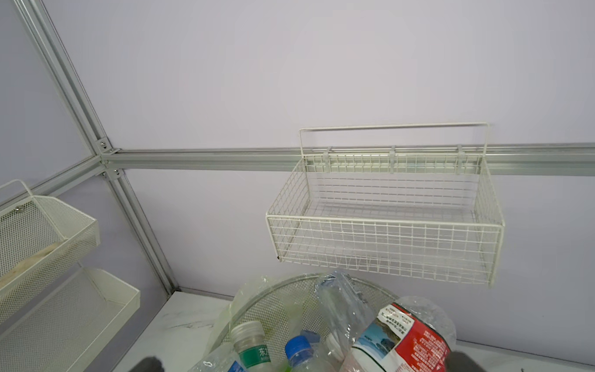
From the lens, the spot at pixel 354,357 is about 0.274 m away.
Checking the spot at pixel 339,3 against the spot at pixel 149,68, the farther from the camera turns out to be the spot at pixel 149,68.
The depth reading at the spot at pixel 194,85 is 0.524 m.
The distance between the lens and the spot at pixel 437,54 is 0.379 m.
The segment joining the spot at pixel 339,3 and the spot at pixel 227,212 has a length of 0.435 m.
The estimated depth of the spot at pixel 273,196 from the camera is 0.590 m.
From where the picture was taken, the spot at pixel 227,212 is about 0.655 m away.
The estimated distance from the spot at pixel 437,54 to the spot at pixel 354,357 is 0.347 m.
